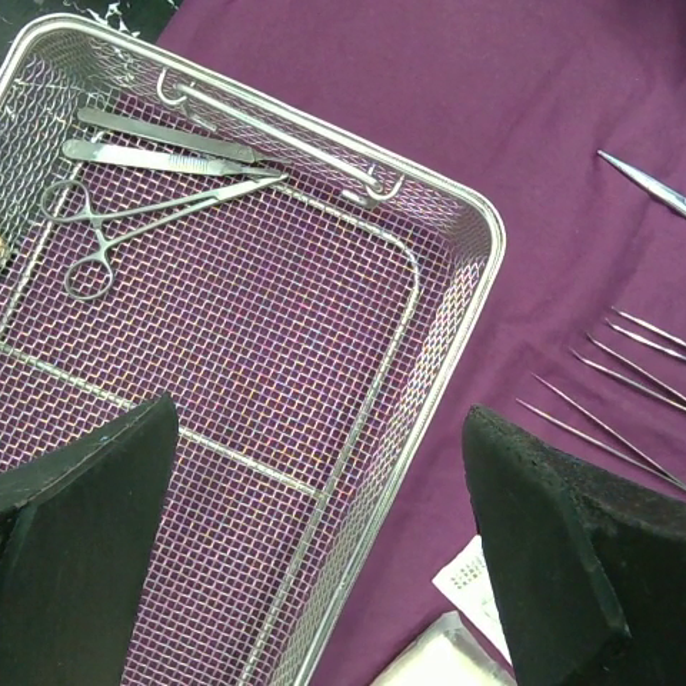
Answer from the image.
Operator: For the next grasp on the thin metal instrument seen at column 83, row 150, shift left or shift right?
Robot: Left
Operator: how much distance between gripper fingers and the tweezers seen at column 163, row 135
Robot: 23.9 cm
